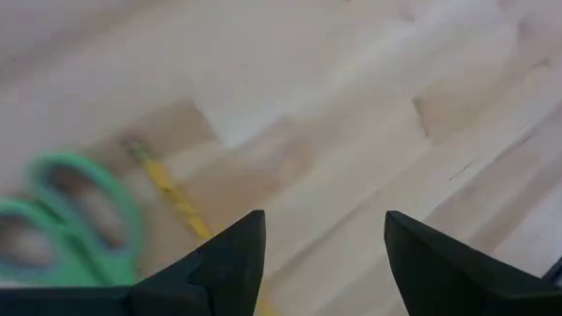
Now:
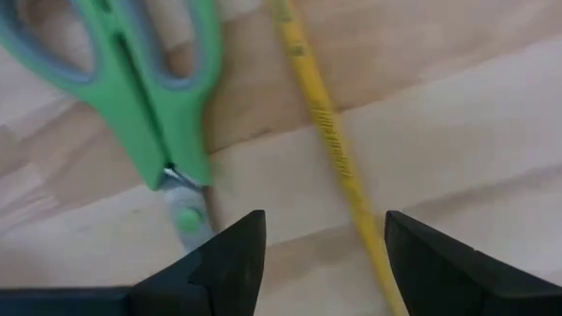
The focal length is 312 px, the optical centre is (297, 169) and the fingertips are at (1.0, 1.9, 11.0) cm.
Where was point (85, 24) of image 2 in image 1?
[45, 235]
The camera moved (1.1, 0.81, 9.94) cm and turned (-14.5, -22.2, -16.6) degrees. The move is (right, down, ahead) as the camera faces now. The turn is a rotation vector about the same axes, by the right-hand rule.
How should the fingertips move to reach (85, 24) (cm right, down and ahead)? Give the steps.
Match in image 1: (45, 235)
Lens distortion: small
Corrected for the turn = (45, 235) rotated by (14.5, 22.2, 16.6) degrees = (206, 105)
Disparity in x = 206 - 85 = 121 px
Pixels from centre = 206 - 297 = -91 px
Depth = (focal length · move right - pixels from centre · move ahead) / disparity = (312 · 1.1 - (-91) · 9.94) / 121 = (343.2 - (-904.54)) / 121 = 1247.74 / 121 = 10.3 cm
Right of the camera ≈ -7.1 cm
Down from the camera ≈ -4.9 cm
From the fingertips = (right, down, depth) - fingertips = (-7.1, -4.9, 10.3) - (1.0, 1.9, 11.0) = (-8.1, -6.8, -0.7) cm
If I closed now, would that point be between the fingertips? no
